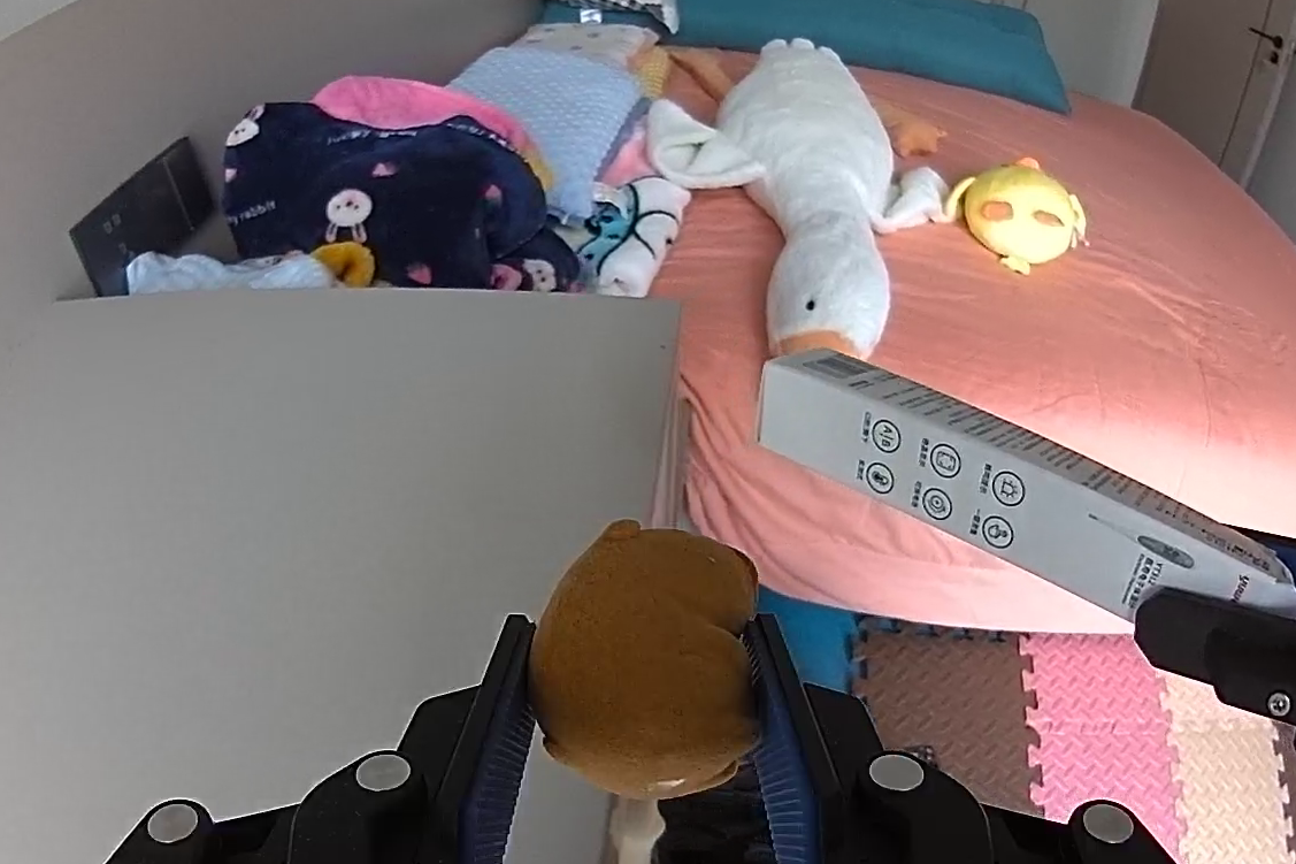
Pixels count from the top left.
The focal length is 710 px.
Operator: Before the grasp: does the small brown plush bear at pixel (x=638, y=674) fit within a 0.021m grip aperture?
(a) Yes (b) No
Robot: b
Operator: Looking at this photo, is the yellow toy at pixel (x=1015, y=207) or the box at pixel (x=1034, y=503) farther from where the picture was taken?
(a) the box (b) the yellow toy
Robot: b
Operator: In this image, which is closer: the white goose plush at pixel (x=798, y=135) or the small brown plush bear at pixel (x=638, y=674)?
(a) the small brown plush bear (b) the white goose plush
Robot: a
